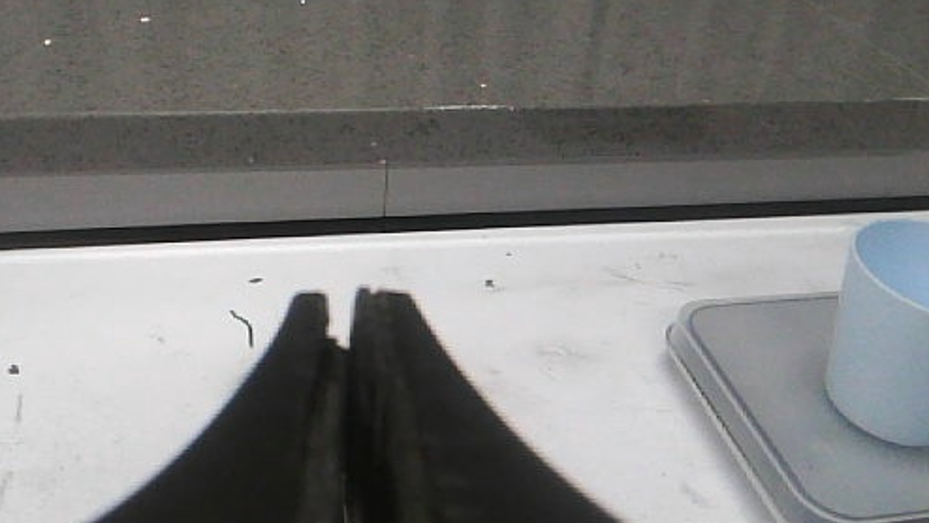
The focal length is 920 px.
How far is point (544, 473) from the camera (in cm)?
7.8
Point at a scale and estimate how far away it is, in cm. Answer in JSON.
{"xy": [864, 505], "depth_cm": 39.7}
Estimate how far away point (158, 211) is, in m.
0.601
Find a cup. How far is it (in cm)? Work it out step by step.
Position in the image: (892, 358)
Endpoints: (891, 221), (891, 441)
Size in pixels = 441 − 221 = 220 px
Physical size ≈ 10.0 cm
Depth = focal length × physical size / size in pixels = 920 × 10.0 / 220 = 41.8 cm
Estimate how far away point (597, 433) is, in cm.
47.3
